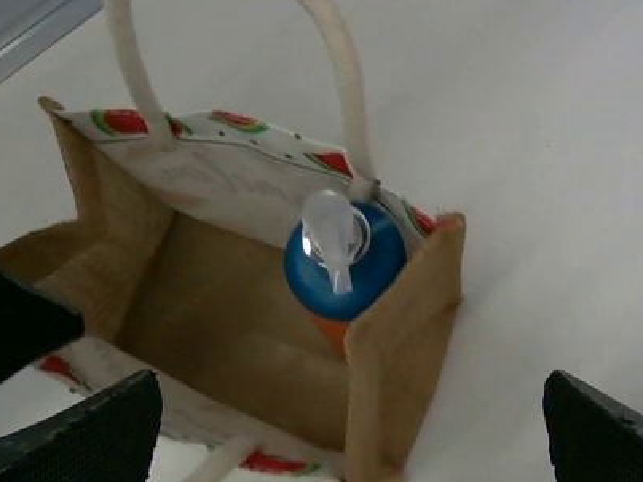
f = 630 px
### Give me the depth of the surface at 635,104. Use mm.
442

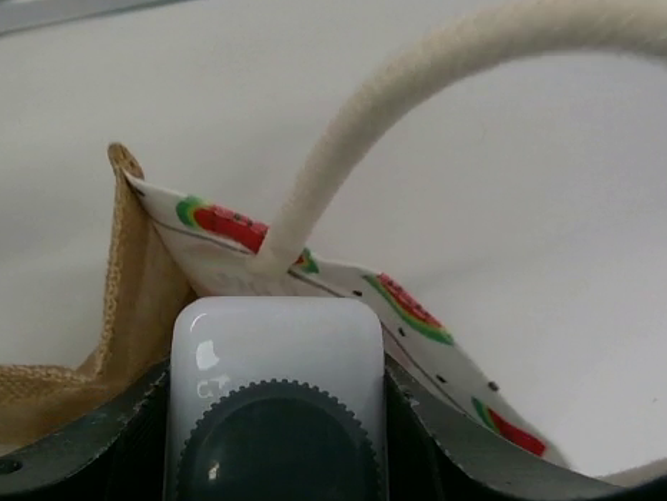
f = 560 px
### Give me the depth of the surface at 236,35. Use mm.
376

